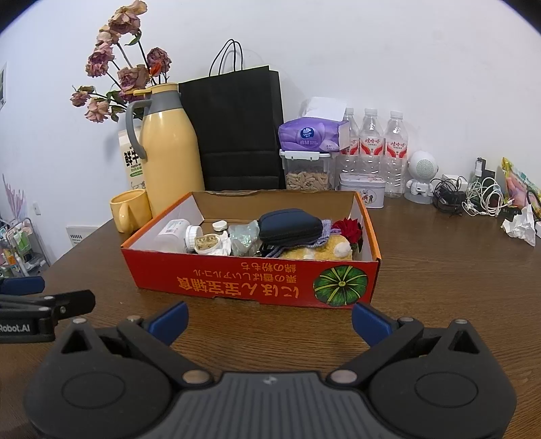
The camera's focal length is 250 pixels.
Tell me how much more distant pixel (x=409, y=132) is than pixel (x=400, y=247). In inches, please. Answer in a sentence. My estimate is 6.1 inches.
Tell me how much more distant pixel (x=391, y=250) is than pixel (x=113, y=396). In inches, please. Answer in a sentence. My estimate is 13.6 inches.
Tell me how much more distant pixel (x=281, y=216) is than pixel (x=340, y=318). In inches, please. Answer in a sentence. My estimate is 1.6 inches.
Estimate depth: pixel (x=165, y=347). In inches, please. Answer in a sentence. The camera is 2.6 inches from pixel (x=165, y=347).
Pixel (x=113, y=396) and pixel (x=409, y=132): distance? In inches, please. Tell me briefly. Just about 28.6 inches.
